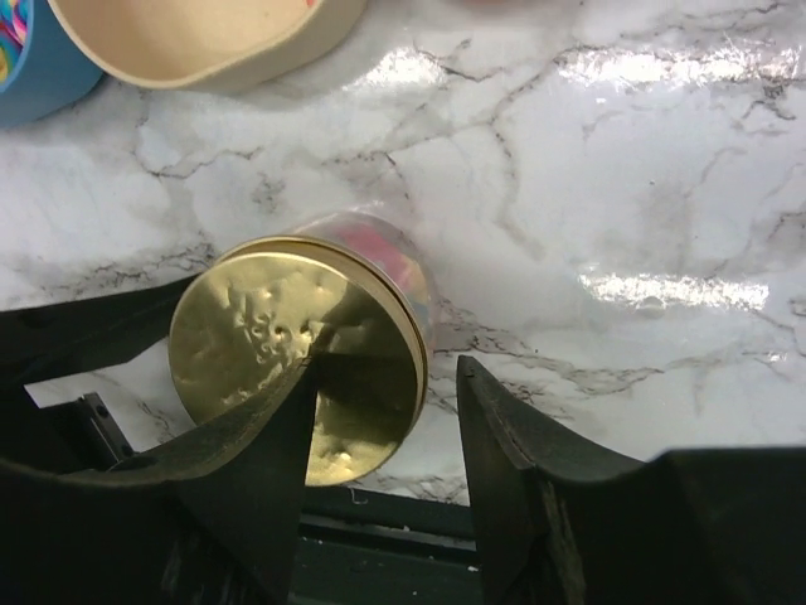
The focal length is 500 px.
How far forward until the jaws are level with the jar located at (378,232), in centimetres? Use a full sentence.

The jar located at (378,232) lies ahead of the gripper tips, along the gripper axis, by 6.7 cm.

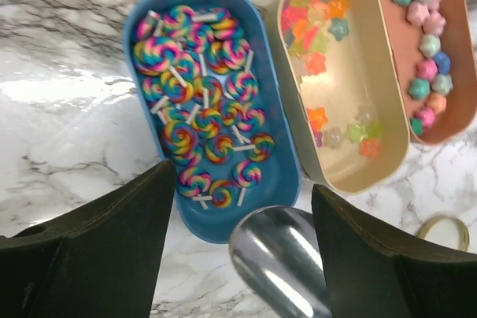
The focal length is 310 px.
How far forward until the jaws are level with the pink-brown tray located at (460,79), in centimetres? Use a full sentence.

The pink-brown tray located at (460,79) lies ahead of the gripper tips, along the gripper axis, by 19.2 cm.

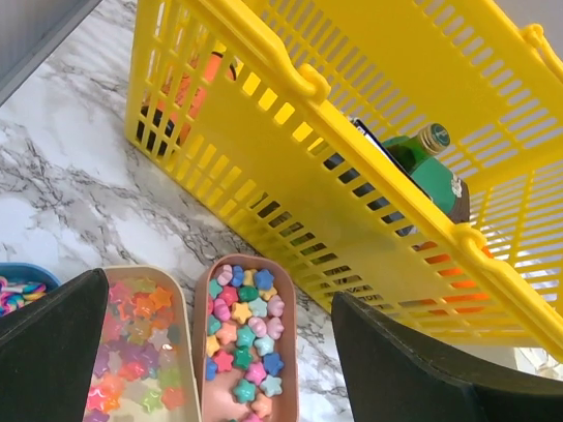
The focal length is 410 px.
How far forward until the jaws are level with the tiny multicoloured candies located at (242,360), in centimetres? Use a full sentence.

The tiny multicoloured candies located at (242,360) lies ahead of the gripper tips, along the gripper axis, by 9.7 cm.

